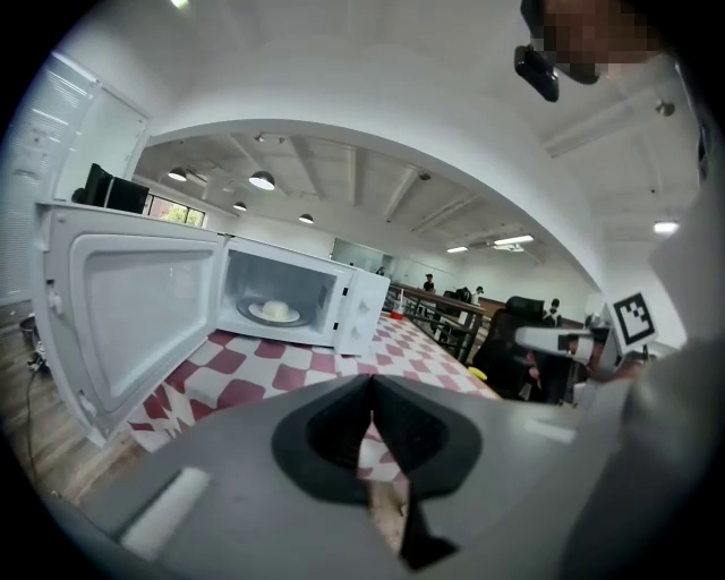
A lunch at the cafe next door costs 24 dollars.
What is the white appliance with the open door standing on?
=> A table with a checkered cloth
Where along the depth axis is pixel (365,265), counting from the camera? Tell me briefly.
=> I'd estimate 17.1 feet.
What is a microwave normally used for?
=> Heating food
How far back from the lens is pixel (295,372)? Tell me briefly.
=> 1.2 feet or so.
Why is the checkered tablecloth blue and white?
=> The checkered tablecloth is actually red and white, not blue and white.
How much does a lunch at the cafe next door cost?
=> A lunch at the cafe next door costs 24 dollars.
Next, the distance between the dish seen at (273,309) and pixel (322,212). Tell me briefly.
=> That's roughly 16.9 feet.
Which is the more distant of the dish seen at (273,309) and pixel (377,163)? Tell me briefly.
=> Pixel (377,163) sits farther back.
